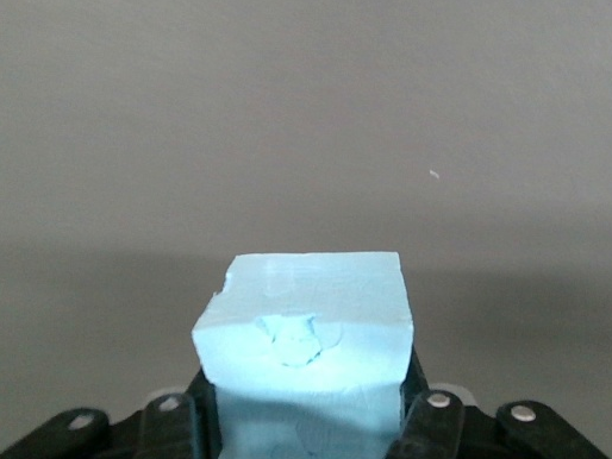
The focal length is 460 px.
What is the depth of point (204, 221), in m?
0.360
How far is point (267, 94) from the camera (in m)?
0.349
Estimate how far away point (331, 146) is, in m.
0.356
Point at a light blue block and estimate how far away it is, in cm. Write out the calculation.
Position in the image: (303, 341)
Endpoints: (204, 372), (406, 368)
Size in pixels = sqrt((406 - 204)^2 + (372 - 368)^2) = 202 px
True size: about 5.6 cm
Depth = focal length * true size / size in pixels = 460 * 5.6 / 202 = 12.8 cm
